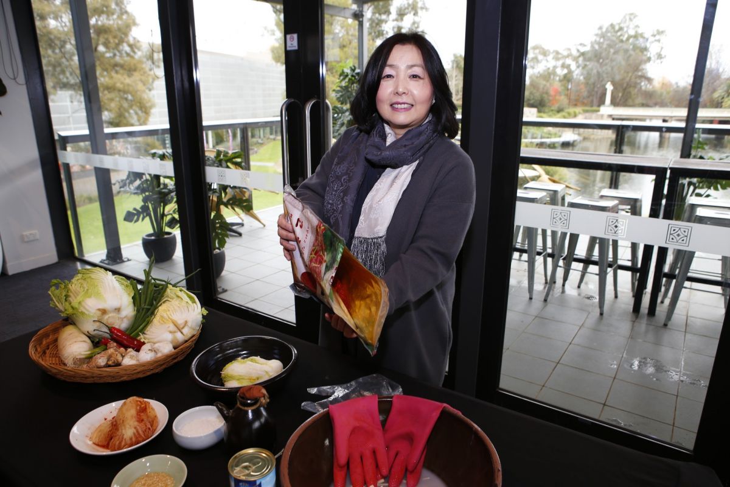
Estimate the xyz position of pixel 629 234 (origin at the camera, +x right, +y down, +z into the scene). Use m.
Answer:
(1.01, -0.03, 1.86)

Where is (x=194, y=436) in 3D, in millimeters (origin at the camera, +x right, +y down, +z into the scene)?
(-335, 379, 960)

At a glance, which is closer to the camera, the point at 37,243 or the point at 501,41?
the point at 501,41

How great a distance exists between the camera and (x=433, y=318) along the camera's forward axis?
1.44 m

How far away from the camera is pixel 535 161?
6.50 ft

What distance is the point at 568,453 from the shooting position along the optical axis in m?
0.94

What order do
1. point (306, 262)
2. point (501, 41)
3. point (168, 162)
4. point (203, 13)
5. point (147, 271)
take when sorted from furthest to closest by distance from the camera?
point (168, 162)
point (203, 13)
point (501, 41)
point (147, 271)
point (306, 262)

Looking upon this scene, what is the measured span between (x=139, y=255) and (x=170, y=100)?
157 cm

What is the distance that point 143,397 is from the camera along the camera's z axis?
115 cm

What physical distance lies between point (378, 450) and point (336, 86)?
2015mm

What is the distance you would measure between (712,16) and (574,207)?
76cm

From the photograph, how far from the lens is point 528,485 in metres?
0.87

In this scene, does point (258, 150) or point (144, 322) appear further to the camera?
point (258, 150)

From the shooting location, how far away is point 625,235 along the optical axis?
1872 millimetres

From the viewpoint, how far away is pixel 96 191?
4059 millimetres

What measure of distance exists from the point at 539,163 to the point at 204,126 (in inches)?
81.1

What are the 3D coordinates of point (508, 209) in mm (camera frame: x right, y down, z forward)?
(589, -138, 2002)

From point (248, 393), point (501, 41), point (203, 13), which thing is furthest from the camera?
point (203, 13)

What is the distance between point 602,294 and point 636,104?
80 centimetres

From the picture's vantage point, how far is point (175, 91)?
2951mm

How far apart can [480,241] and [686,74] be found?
92 cm

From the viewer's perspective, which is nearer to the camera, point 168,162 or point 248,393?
point 248,393

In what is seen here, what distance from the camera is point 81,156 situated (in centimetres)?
401
